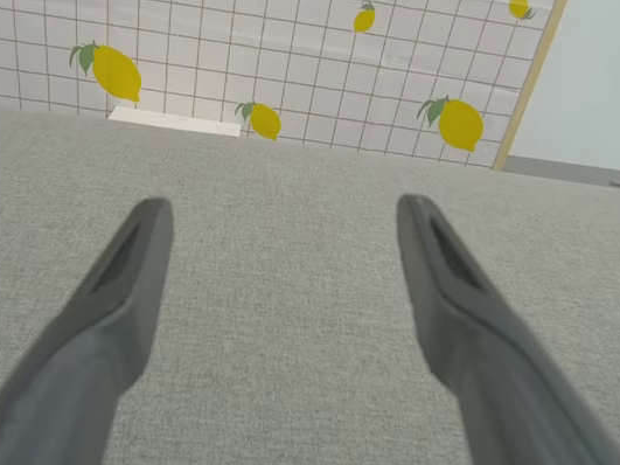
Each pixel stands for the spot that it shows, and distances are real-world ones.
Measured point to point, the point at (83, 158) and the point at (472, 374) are 34.7 centimeters apart.
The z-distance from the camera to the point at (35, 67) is 87.8 centimeters.
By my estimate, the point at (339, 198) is 38.5 centimeters from the camera.
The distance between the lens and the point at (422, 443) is 23.9 centimeters.
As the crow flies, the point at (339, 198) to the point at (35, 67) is 72.5 centimeters.
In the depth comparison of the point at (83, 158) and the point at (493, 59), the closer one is the point at (83, 158).
